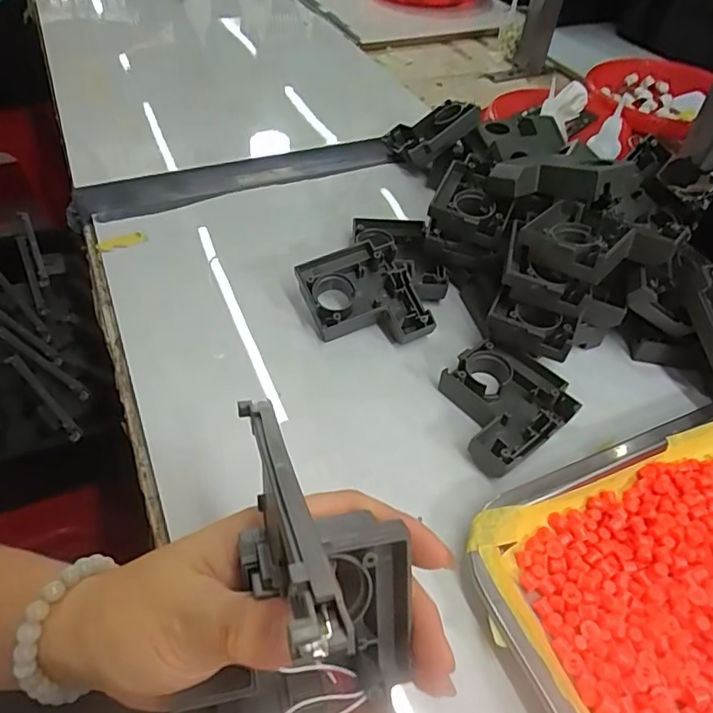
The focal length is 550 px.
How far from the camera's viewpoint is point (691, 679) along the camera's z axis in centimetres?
25.3

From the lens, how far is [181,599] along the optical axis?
0.176 m

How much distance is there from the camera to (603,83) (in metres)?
0.713

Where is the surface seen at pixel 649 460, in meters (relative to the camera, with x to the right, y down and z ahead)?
(0.176, 0.063, 0.329)

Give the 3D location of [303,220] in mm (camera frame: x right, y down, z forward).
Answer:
(-49, -124, 498)

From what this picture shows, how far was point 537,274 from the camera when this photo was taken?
1.156 feet

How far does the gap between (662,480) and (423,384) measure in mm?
152

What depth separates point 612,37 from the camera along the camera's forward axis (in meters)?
0.888

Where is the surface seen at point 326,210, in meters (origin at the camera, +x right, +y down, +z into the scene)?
(-0.028, -0.137, 0.510)

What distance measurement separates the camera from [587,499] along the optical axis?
1.028 ft

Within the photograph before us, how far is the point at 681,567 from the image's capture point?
28.1 centimetres

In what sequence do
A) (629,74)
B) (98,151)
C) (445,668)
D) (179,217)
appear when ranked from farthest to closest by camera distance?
(98,151) > (629,74) > (179,217) > (445,668)

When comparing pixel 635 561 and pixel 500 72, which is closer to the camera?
pixel 635 561

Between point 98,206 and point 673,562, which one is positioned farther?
point 98,206

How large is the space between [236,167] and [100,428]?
288 millimetres

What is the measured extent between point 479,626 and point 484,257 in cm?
25.4

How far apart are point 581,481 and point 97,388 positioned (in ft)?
1.497

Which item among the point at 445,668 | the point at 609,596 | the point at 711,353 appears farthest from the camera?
the point at 711,353

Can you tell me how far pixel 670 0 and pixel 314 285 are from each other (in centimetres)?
76.5

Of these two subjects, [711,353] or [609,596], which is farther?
[711,353]

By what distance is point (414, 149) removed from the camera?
0.526 metres

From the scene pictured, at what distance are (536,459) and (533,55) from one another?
649 mm

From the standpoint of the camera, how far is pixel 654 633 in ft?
0.869
